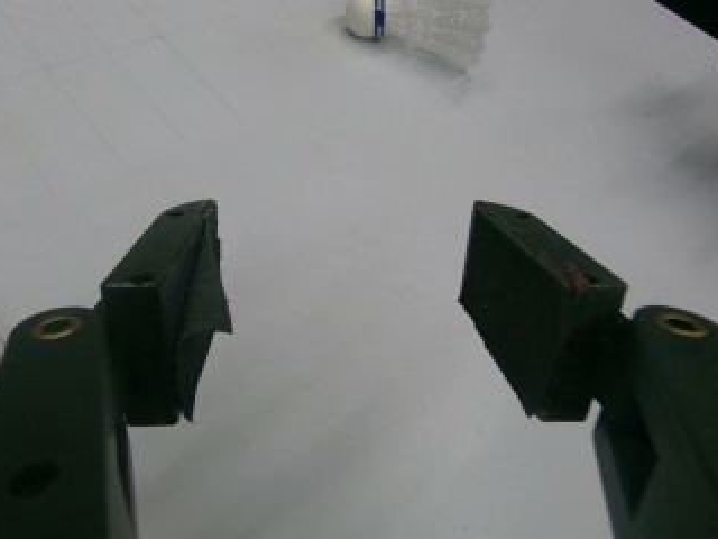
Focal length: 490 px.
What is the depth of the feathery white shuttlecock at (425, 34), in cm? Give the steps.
Actual span ≈ 7.2 cm
Edge pixels: (355, 34), (483, 34)
Span in the image = 483 - 355 = 128 px
Distance = focal length × actual span / span in the image = 490 × 7.2 / 128 = 27.6 cm
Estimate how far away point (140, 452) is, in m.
0.151
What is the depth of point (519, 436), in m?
0.183
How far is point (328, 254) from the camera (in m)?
0.207
